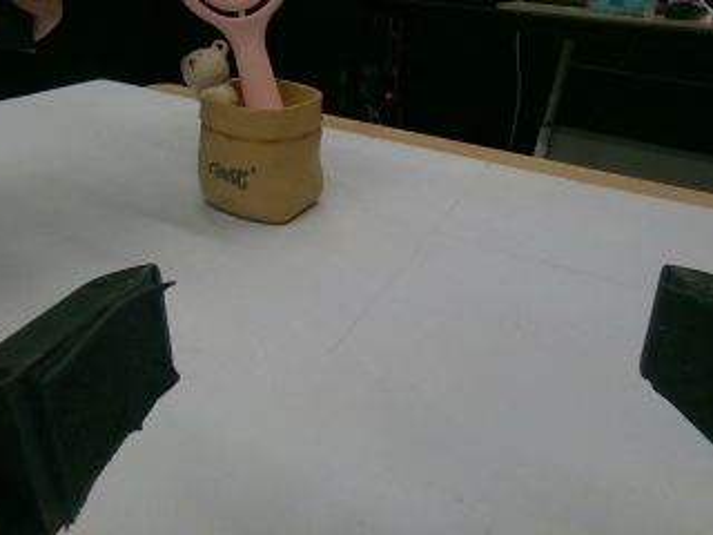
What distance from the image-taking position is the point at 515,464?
0.178 metres

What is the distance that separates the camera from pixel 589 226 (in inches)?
13.25

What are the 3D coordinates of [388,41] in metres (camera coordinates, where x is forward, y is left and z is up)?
(1.912, -0.129, 0.896)

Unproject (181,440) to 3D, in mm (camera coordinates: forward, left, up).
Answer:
(181, 65, -64)

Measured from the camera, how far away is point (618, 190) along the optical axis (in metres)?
0.392

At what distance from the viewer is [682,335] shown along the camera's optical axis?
0.078 m

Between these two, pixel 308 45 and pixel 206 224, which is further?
pixel 308 45

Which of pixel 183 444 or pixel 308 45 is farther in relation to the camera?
pixel 308 45

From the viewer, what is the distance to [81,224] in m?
0.312

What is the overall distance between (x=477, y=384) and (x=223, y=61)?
232mm

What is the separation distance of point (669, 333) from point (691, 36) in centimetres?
114.2

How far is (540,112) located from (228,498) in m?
1.674

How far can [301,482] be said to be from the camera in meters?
0.169

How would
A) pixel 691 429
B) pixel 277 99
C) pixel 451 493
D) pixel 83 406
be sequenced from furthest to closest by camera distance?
pixel 277 99 → pixel 691 429 → pixel 451 493 → pixel 83 406

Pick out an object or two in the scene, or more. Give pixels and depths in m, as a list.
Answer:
- brush handle [257, 56]: 0.293 m
- pouch [259, 154]: 0.294 m

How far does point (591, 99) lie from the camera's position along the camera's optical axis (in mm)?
1501

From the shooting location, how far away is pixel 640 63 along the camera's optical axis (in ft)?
4.570

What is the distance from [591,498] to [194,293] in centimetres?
20.1
